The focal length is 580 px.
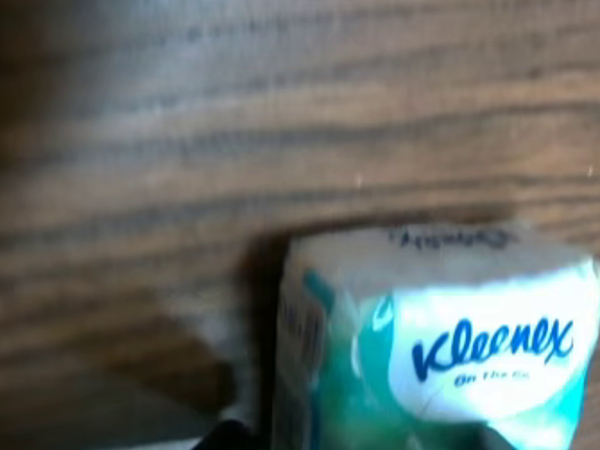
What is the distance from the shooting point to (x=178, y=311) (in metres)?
0.092

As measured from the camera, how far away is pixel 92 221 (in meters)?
0.082

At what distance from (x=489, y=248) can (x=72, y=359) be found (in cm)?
6.6

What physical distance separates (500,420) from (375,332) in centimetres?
2.9

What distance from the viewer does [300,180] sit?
0.092 meters

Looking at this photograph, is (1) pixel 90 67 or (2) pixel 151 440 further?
(2) pixel 151 440

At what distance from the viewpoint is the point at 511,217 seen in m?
0.114

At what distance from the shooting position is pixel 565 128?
0.111 meters

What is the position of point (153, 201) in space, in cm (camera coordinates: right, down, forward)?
(-2.0, -0.3, 8.4)

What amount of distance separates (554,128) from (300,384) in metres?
0.070

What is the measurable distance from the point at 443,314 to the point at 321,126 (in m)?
0.034

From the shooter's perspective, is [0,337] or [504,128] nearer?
[0,337]

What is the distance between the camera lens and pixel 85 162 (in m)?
0.079

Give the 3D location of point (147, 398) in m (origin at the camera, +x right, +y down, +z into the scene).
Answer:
(-0.024, 0.028, 0.095)

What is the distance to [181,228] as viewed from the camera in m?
0.087

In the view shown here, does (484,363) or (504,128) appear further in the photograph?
(504,128)

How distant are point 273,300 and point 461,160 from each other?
1.64 inches

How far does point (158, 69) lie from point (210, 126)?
0.010m

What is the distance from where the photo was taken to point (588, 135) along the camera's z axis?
0.115 meters

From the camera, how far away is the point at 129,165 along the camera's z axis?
0.267 ft

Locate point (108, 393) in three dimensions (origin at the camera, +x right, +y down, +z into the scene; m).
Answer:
(-0.029, 0.026, 0.092)
